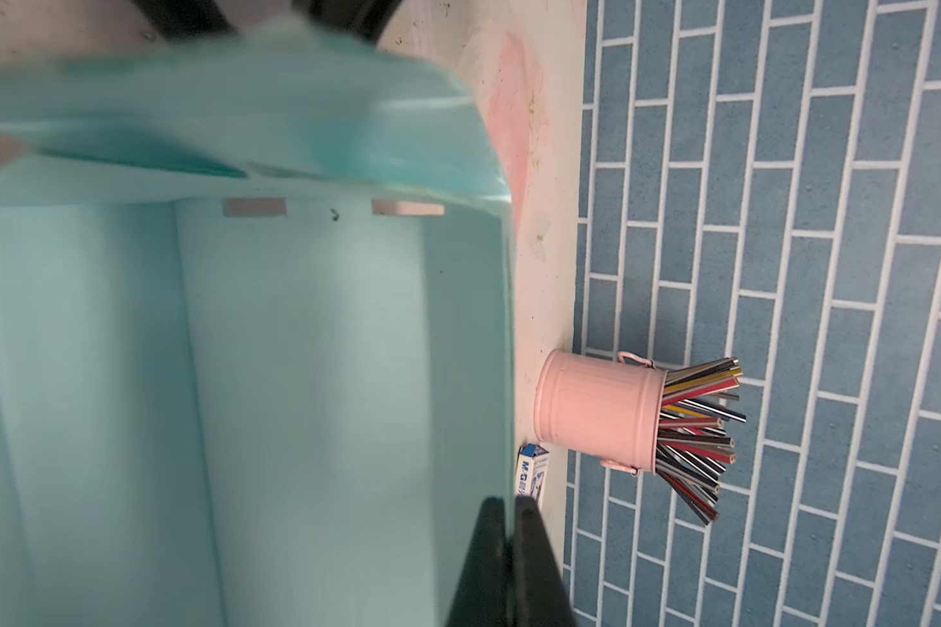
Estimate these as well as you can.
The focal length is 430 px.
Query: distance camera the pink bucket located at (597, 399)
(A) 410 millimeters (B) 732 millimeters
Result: (A)
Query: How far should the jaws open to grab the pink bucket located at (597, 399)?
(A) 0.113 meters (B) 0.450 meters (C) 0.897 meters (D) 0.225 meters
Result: (A)
